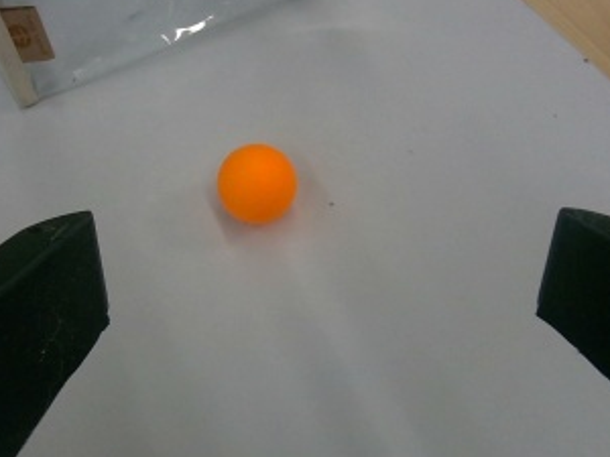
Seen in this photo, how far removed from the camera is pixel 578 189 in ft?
0.837

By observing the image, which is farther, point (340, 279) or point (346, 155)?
point (346, 155)

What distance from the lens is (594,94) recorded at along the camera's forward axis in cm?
28.5

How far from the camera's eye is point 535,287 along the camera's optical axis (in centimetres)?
23.0

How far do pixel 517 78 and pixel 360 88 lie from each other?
102 millimetres

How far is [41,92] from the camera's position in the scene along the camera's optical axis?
0.880ft

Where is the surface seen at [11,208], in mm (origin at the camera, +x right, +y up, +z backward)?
(-161, 11, -235)

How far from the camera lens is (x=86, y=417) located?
0.635 ft

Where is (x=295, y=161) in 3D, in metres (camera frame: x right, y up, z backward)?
(-0.006, 0.039, -0.255)

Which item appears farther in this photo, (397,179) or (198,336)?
(397,179)

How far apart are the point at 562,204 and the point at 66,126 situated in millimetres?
290

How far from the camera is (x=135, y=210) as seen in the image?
0.237 meters

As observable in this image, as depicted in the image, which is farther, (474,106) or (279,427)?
(474,106)

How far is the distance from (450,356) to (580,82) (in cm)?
20.3

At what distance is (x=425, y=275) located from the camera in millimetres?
230

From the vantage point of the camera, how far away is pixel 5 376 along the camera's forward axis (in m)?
0.059

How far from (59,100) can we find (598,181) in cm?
32.4

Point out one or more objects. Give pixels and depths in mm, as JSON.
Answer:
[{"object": "orange ball", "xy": [257, 181], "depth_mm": 210}]
